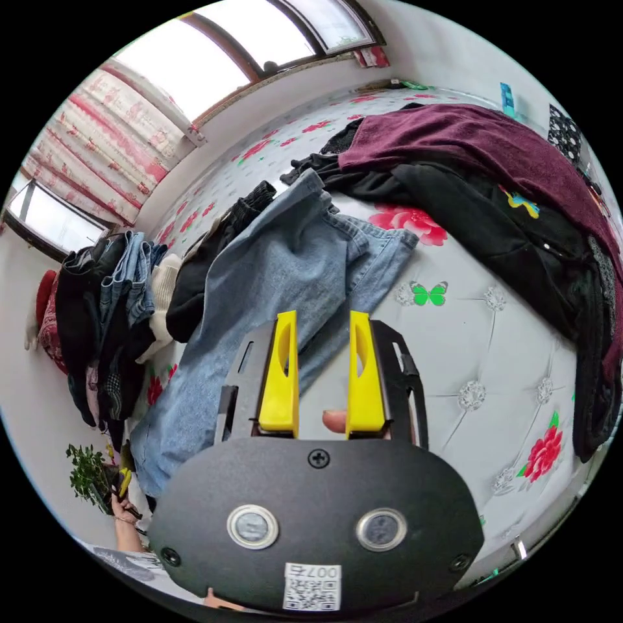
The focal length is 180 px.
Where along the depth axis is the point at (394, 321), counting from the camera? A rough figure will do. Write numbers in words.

Eight inches.

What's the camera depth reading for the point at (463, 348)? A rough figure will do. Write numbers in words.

Six inches.

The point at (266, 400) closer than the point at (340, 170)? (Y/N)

Y.

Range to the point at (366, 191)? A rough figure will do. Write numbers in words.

Ten inches.

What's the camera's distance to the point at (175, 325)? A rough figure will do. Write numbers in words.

Eleven inches.

